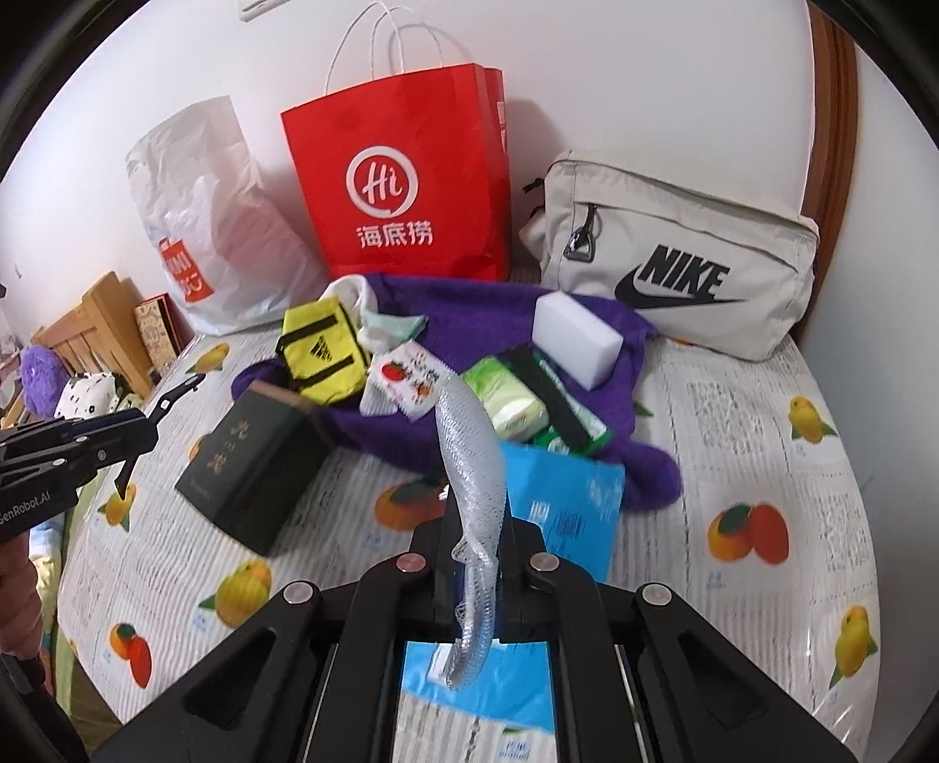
Swinging the camera left or right: which one points it more at the bag seen at (x=712, y=266)?
Answer:
Right
If a printed copy of the photo were rotated by 180 degrees once, where would the dark green box seen at (x=249, y=472) be, left or right?
Answer:
Right
Which side edge of the image, left or right, would the dark green box seen at (x=249, y=472) reach if pushed sideways along the longest route out?
Answer:
Right
If you stood opposite the camera facing the lens, which side is the bag seen at (x=712, y=266) on, left or right?
Answer:
Left
